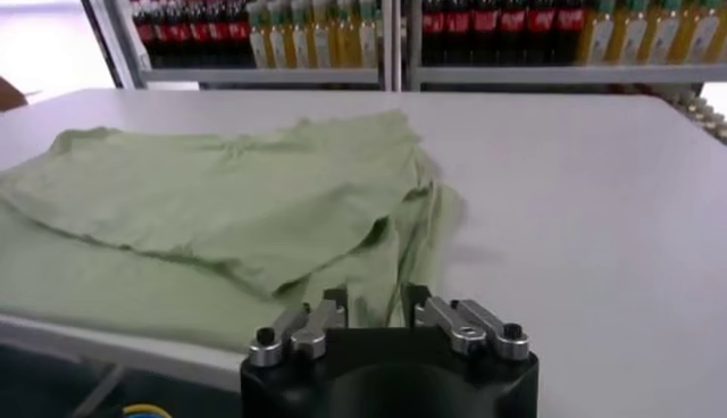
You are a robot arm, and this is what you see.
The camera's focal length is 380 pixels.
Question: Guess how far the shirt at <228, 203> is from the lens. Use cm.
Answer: Close to 40 cm.

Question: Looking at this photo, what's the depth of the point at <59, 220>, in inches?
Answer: 16 in or so.

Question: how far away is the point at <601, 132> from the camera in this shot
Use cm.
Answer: It's roughly 51 cm from the lens.

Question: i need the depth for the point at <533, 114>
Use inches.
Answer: It's about 23 in away.

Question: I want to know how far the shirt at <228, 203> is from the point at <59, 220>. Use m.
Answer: About 0.18 m, straight-line.

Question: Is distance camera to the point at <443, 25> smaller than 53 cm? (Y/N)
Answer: N

